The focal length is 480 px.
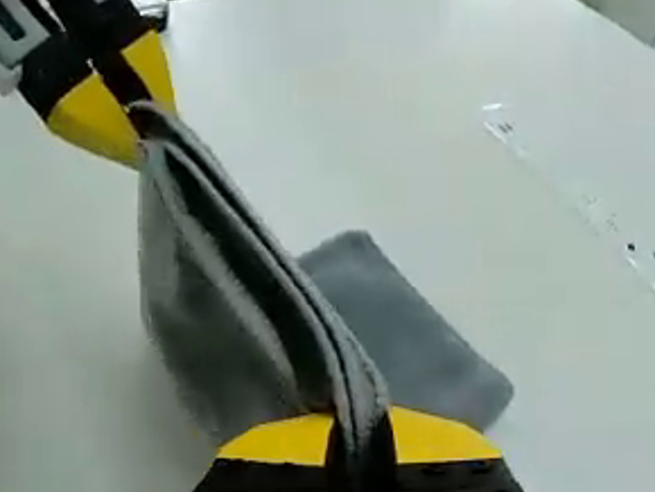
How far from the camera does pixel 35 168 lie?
0.41m

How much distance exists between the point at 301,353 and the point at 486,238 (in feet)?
1.01

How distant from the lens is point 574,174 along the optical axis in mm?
471

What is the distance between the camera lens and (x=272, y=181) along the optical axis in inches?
16.71

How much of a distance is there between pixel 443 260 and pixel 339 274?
8.9 cm

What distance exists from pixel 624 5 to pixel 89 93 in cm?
287.7

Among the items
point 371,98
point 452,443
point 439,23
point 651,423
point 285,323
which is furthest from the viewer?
point 439,23

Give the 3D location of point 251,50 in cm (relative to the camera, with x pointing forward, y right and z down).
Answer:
(57.2, -9.9, -24.9)

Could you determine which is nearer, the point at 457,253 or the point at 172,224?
the point at 172,224

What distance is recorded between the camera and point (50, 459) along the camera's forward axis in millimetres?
252

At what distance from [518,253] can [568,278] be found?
51 millimetres

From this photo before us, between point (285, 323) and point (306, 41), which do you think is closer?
point (285, 323)

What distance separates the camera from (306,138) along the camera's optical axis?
1.529ft

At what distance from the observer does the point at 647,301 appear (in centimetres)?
36.7

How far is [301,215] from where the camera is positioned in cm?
40.1

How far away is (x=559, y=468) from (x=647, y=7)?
2.68m

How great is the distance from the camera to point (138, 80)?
0.585 feet

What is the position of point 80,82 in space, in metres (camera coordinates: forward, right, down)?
(0.159, -0.096, -0.061)

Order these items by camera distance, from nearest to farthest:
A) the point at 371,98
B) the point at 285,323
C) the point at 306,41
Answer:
the point at 285,323, the point at 371,98, the point at 306,41

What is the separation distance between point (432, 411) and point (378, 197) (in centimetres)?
20.0

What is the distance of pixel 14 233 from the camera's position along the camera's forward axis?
36.0 centimetres

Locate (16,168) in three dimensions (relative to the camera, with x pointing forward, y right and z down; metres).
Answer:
(0.409, -0.318, -0.072)

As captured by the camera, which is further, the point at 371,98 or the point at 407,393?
the point at 371,98
